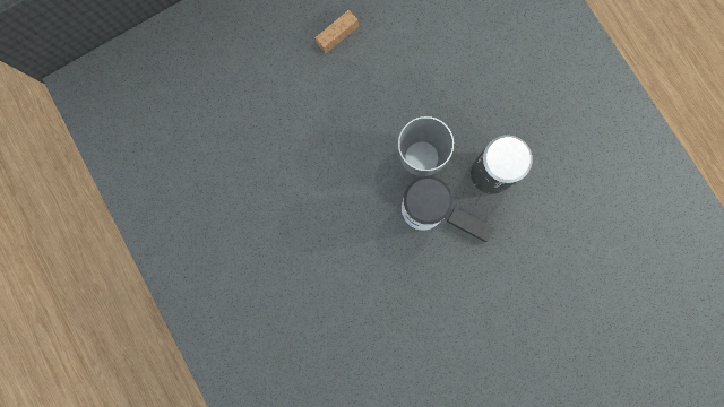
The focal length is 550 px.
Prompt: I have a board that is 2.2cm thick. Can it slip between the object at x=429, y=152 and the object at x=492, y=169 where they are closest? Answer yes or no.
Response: Yes.

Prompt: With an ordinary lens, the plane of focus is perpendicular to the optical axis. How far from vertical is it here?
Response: ~83 degrees.

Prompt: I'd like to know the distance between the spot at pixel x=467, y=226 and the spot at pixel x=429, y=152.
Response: ~13.3cm.

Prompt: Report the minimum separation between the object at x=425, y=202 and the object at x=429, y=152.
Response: ~1.0cm.

